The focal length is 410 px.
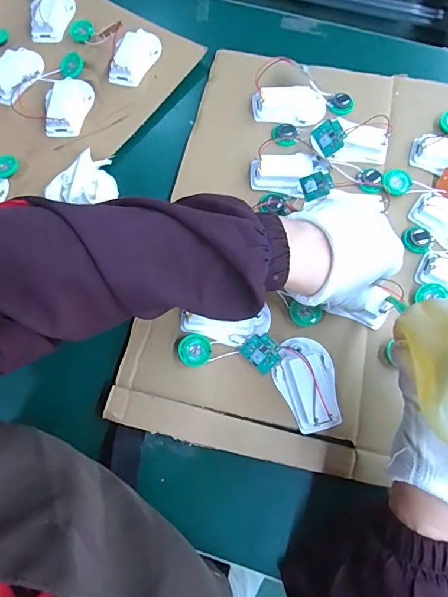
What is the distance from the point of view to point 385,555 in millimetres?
264

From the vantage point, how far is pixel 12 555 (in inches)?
6.95

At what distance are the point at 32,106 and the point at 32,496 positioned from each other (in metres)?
0.427

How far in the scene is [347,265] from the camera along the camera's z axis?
0.951 ft

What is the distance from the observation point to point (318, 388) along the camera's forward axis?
34.5 centimetres

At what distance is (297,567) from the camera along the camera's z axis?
308 mm

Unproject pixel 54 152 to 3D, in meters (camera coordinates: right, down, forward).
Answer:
(-0.185, -0.160, 0.449)

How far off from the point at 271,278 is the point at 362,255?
0.241 ft

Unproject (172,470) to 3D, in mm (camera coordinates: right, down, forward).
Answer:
(-44, 145, 346)

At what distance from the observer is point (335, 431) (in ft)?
1.154

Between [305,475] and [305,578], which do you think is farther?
[305,475]

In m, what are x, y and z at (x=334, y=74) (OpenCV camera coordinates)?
(0.128, -0.258, 0.474)

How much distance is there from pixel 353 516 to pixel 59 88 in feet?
1.701

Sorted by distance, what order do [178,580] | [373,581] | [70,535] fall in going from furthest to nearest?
1. [373,581]
2. [178,580]
3. [70,535]

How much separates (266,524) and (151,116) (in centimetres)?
42.4

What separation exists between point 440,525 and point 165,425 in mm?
208

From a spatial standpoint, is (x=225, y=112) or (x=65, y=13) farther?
(x=65, y=13)

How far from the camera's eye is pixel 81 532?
0.668 feet

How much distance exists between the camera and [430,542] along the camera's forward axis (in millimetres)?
254

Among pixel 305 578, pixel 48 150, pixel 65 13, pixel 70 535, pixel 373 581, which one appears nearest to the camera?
pixel 70 535

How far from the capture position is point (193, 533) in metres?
0.331

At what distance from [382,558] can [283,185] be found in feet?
1.066

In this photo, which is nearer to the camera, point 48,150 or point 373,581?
point 373,581
